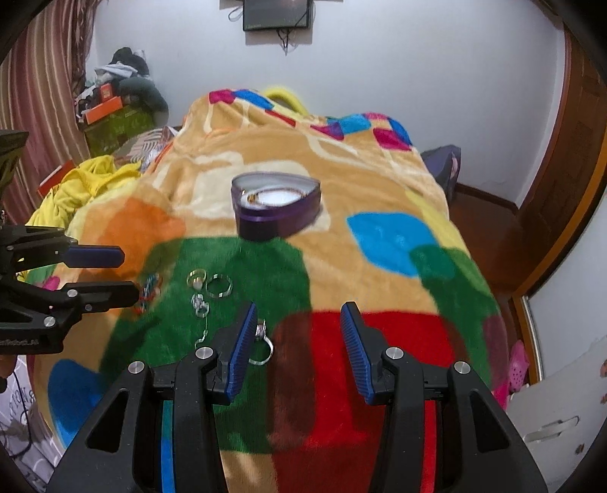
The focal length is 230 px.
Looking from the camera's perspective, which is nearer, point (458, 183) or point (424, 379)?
point (424, 379)

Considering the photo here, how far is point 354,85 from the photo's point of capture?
3.723 ft

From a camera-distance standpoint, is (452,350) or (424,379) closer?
(424,379)

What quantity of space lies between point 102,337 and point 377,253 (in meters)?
0.25

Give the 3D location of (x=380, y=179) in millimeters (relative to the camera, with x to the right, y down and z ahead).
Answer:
(126, -105, 321)

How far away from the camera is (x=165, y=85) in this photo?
1227 millimetres

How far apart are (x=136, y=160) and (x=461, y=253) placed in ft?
3.80

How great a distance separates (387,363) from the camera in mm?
72

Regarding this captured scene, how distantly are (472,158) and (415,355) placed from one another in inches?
70.92

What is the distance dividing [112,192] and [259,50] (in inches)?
55.39

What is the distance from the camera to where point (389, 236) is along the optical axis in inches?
9.10

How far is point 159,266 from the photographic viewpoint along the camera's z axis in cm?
18.9

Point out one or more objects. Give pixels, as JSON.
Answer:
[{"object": "white cabinet", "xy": [554, 417]}, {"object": "stone ring", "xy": [262, 343]}]

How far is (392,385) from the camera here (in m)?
0.06

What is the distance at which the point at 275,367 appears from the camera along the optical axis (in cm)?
13.5

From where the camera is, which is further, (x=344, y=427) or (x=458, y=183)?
(x=458, y=183)

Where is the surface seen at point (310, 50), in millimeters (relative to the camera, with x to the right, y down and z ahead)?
(90, -1188, 1012)

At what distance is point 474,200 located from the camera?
1438mm
